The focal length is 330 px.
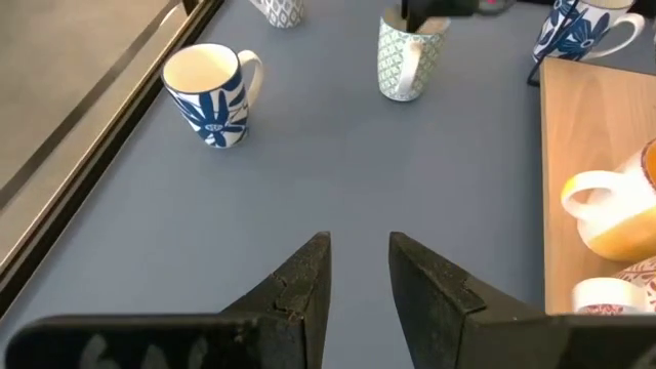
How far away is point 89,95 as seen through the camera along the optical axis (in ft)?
5.547

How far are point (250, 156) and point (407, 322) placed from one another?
374 millimetres

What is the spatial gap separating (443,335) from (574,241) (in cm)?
33.8

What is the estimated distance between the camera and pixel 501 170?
16.55 inches

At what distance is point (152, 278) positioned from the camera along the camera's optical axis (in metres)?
0.355

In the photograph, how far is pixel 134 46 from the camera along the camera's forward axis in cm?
188.6

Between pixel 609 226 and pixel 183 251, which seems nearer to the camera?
pixel 609 226

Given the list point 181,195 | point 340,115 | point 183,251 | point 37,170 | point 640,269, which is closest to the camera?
point 640,269

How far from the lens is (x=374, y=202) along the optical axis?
399mm

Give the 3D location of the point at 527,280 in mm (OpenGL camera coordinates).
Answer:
(210, -100, -352)

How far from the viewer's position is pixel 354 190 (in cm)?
40.7

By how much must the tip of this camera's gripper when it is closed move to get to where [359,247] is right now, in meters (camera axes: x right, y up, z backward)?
(0.021, -0.048, -0.262)

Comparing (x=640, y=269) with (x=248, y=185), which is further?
(x=248, y=185)

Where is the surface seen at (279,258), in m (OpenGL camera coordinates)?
(-0.057, -0.079, -0.366)

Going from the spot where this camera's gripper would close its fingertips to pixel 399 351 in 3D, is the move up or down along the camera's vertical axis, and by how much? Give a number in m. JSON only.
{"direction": "down", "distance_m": 0.139}

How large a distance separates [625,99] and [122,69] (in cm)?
211.3

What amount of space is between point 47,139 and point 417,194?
6.093ft

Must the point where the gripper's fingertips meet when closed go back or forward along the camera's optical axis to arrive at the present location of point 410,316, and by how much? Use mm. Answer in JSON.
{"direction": "back", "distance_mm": 23}

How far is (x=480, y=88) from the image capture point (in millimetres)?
492

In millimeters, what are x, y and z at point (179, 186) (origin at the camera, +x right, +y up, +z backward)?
(-188, 2, -411)

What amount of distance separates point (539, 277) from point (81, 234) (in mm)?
515

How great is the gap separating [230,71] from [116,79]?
177.3 cm

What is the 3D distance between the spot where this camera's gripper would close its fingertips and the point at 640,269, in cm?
24.2

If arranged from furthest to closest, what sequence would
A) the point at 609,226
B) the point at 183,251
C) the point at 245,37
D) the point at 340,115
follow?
the point at 245,37, the point at 340,115, the point at 183,251, the point at 609,226

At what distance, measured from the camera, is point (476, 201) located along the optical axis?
39.9 centimetres

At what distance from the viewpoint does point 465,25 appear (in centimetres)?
56.9

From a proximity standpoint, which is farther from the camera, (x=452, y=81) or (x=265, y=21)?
(x=265, y=21)
